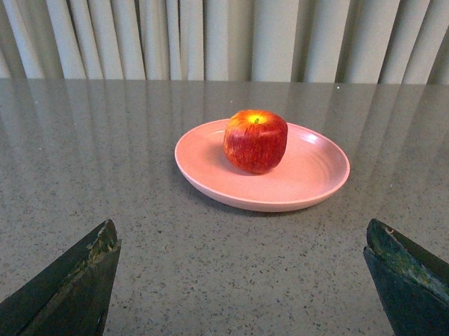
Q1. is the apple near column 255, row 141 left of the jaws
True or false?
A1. False.

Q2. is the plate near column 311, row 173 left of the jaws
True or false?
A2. False.

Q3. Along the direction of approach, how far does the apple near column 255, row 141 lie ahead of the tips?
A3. 20cm.

